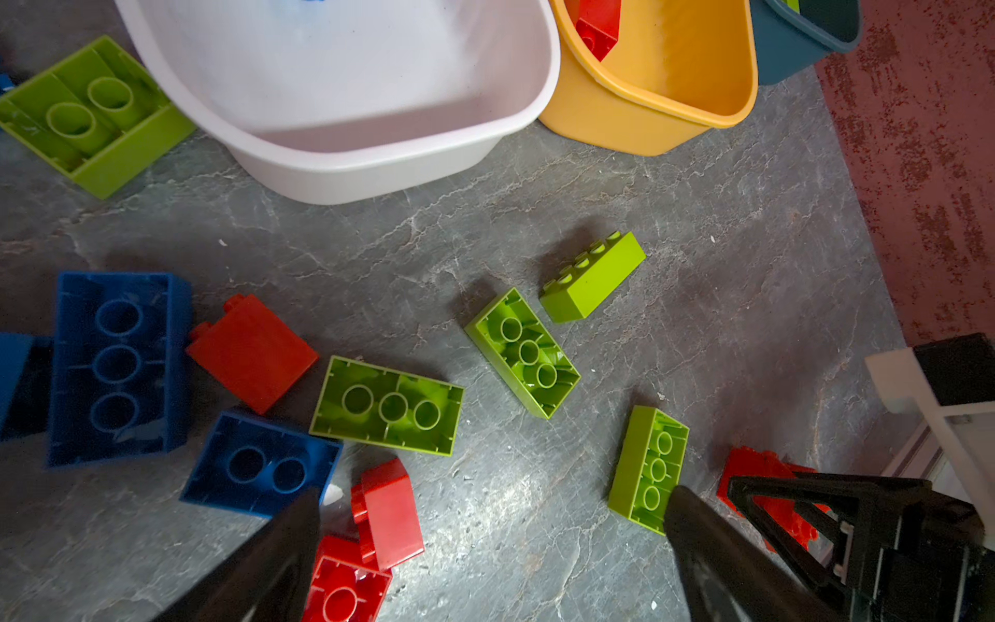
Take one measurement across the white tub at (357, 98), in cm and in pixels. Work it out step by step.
Real span ≈ 13.7 cm
Opposite edges: (174, 102), (547, 102)
Apparent span = 547 - 174 = 373 px
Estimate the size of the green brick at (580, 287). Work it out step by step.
Real span ≈ 7.0 cm
Opposite edges: (550, 315), (635, 238)
Apparent span = √((635 - 550)² + (315 - 238)²) = 115 px
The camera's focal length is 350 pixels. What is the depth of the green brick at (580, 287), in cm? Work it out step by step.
Distance from the camera = focal length × real span / apparent span = 350 × 7.0 / 115 = 21.3 cm
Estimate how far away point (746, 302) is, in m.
0.306
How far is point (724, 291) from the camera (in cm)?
29.8
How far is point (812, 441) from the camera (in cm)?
31.8
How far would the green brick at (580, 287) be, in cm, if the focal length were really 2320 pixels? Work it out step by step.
Distance from the camera = focal length × real span / apparent span = 2320 × 7.0 / 115 = 141.2 cm
